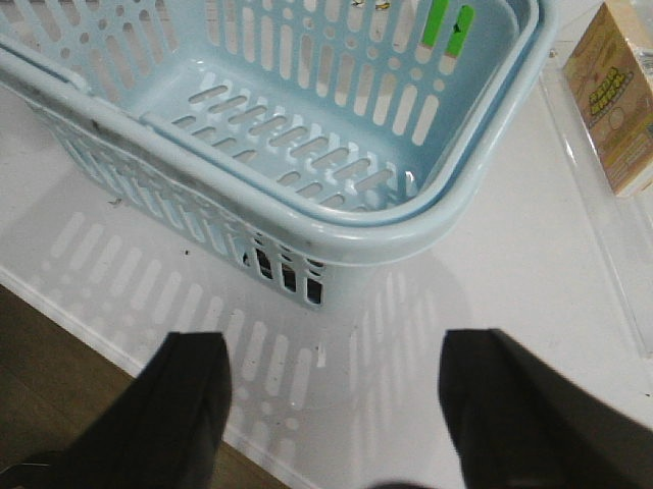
- real distance the surface at (208,83) to the surface at (262,446) (cm): 32.0
- nearer item, the surface at (221,385) vs the surface at (208,83): surface at (221,385)
- viewer distance to the surface at (484,354) (cm): 10.3
- depth order the surface at (98,232) vs the surface at (262,446) - farther: surface at (98,232)
- the surface at (273,312) distance to camera (cm): 37.6
- depth at the surface at (16,418) (cm): 103.3
